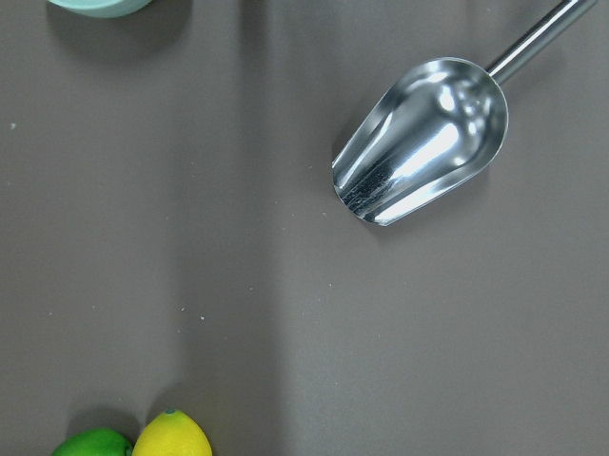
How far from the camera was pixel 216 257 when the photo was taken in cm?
39.5

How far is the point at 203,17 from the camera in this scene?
39.2cm

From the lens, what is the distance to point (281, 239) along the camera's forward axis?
391mm

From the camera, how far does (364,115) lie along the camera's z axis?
38.6 cm

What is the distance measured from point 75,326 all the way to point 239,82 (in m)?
0.267

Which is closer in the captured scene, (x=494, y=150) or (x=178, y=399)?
(x=494, y=150)

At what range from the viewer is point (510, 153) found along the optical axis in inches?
14.95

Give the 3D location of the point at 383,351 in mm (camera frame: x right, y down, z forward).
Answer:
(69, 110, 388)

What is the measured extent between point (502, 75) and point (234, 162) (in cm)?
23.0

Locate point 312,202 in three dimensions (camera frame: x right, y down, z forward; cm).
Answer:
(0.6, -2.1, 38.9)

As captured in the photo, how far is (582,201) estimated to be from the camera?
1.238ft

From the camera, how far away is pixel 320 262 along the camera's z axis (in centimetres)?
39.0

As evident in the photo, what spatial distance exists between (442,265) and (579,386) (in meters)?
0.158

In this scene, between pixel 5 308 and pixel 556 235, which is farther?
pixel 5 308

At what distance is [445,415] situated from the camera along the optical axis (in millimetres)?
387

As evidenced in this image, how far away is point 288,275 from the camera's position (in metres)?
0.392

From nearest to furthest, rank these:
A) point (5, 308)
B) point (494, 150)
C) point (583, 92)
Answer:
1. point (494, 150)
2. point (583, 92)
3. point (5, 308)

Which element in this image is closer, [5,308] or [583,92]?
[583,92]

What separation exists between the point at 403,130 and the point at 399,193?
51mm

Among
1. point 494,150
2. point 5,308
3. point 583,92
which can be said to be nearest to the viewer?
point 494,150

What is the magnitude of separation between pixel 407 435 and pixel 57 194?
38.2 centimetres

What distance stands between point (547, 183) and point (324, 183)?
0.192 meters

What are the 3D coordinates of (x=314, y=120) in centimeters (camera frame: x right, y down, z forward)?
(0.8, -9.4, 38.8)
